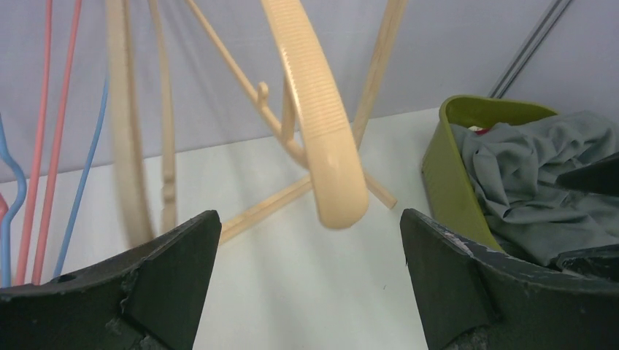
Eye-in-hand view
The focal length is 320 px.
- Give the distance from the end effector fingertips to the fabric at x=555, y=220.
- Close to 16.7 inches.
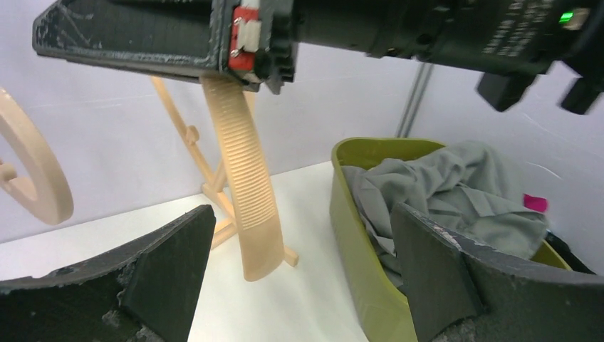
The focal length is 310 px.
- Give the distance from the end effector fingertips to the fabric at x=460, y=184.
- Close to 16.1 inches.
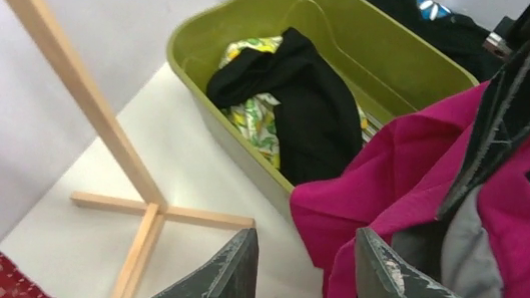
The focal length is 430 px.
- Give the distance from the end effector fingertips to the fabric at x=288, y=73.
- Close to 17.2 inches.
